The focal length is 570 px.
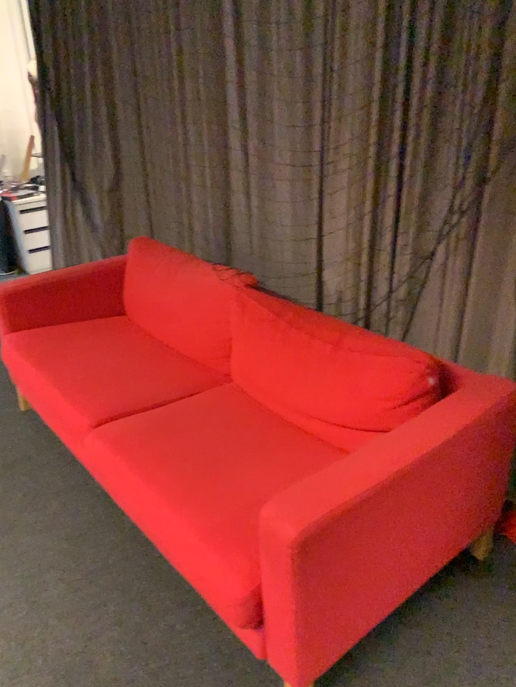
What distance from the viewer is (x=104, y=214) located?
360 cm

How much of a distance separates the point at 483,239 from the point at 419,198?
0.84 feet

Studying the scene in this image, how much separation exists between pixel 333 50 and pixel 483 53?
0.56 meters

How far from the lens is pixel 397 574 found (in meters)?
1.50

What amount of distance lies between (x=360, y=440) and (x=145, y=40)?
2.37 m

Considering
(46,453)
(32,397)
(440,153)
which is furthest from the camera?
(46,453)

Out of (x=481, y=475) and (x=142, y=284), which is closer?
(x=481, y=475)

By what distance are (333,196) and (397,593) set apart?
136cm

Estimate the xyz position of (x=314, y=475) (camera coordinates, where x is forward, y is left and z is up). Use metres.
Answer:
(1.31, -0.13, -0.32)

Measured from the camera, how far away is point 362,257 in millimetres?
2068

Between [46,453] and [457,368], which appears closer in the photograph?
[457,368]

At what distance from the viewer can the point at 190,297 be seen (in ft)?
7.85

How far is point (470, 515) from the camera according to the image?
1697 mm

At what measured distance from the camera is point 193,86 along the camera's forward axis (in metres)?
2.71

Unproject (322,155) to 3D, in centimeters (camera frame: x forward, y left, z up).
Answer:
(215, -25, 68)

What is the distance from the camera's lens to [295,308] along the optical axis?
2.07 metres

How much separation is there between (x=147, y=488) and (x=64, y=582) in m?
0.51

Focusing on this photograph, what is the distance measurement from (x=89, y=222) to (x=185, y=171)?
1021 millimetres

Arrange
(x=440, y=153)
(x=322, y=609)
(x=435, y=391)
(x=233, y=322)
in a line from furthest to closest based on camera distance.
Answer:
(x=233, y=322) > (x=440, y=153) > (x=435, y=391) > (x=322, y=609)

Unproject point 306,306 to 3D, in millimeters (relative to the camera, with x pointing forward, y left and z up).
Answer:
(2473, -214, 130)

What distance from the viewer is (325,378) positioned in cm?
180

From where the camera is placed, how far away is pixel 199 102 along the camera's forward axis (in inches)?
107

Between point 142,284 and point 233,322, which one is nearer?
point 233,322
